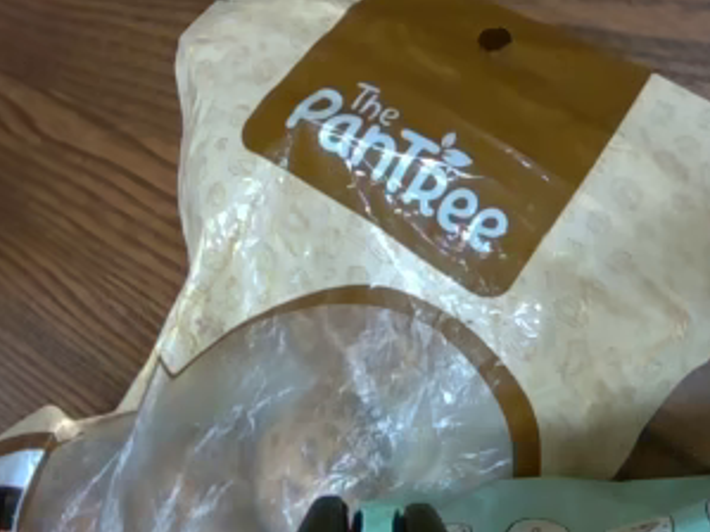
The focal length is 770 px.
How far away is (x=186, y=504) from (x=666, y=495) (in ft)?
0.354

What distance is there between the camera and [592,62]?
173 millimetres

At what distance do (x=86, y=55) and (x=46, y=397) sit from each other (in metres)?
0.114

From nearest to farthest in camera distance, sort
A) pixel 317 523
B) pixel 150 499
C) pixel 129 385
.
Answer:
pixel 317 523 < pixel 150 499 < pixel 129 385

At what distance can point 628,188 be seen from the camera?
0.160 m

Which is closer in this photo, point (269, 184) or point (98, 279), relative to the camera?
point (269, 184)

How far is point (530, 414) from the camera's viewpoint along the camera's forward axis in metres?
0.169

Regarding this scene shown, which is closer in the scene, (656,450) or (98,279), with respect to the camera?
(656,450)

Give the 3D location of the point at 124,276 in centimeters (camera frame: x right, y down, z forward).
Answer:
(-7.1, 0.3, 24.5)

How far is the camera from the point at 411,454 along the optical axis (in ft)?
0.576

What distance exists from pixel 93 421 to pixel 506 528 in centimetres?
11.7

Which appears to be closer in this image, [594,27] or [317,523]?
[317,523]

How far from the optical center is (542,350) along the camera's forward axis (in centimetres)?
16.4

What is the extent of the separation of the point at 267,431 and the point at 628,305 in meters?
0.086

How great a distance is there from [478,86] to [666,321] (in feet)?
0.214

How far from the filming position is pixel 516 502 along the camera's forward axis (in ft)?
0.512

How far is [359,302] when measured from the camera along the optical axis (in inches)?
6.69

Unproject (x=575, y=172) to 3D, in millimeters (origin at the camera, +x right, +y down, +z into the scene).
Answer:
(47, -20, 161)

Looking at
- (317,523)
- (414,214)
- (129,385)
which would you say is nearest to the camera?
(317,523)

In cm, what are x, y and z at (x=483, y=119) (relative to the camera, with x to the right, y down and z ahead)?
(2.8, -3.2, 16.5)

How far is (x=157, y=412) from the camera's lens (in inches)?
6.88

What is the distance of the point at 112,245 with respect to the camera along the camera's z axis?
0.249 meters

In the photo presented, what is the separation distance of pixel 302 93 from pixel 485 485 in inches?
3.78
